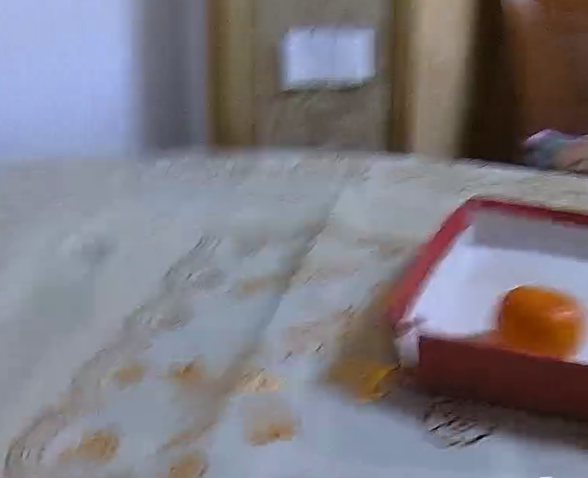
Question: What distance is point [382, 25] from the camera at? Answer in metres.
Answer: 1.013 m

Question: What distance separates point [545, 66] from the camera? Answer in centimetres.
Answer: 116.6 cm

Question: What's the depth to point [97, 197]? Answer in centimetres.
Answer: 52.5 cm

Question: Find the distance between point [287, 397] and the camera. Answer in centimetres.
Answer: 23.7 cm

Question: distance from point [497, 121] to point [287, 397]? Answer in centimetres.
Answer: 110.8 cm

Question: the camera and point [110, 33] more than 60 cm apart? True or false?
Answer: True

